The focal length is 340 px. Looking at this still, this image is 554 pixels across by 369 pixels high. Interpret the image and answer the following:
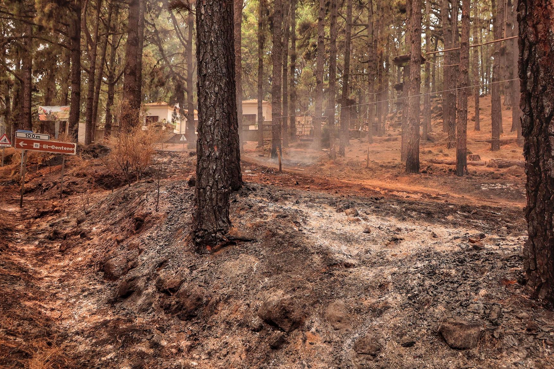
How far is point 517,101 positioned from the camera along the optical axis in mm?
18633

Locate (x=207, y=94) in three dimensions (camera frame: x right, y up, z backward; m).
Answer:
(-0.98, 1.27, -4.82)

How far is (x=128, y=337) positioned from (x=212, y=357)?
37.2 inches

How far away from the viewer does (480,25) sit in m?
24.5

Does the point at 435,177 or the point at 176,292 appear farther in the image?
the point at 435,177

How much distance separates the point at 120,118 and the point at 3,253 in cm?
593

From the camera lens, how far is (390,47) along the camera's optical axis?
19689 millimetres

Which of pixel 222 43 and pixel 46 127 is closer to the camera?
pixel 222 43

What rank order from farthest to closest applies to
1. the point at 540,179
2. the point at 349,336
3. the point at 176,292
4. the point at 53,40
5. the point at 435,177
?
the point at 53,40, the point at 435,177, the point at 176,292, the point at 349,336, the point at 540,179

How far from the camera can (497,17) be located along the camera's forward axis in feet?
65.2

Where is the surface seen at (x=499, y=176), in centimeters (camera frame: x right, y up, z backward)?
(692, 24, -1044)

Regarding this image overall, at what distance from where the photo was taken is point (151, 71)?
1984cm

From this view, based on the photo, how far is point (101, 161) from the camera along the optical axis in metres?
11.9

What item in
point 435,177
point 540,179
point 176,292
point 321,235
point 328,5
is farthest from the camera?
point 328,5

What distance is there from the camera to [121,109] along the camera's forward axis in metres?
10.7

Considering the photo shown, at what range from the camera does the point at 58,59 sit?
62.8 feet

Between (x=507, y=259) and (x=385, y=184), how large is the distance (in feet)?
23.2

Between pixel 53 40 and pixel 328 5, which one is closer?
pixel 53 40

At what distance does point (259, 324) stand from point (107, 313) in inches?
76.3

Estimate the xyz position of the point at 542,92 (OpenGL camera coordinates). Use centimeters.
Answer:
(202, 70, -254)

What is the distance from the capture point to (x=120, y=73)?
2122cm

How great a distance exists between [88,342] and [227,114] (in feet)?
10.5

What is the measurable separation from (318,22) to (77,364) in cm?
1695
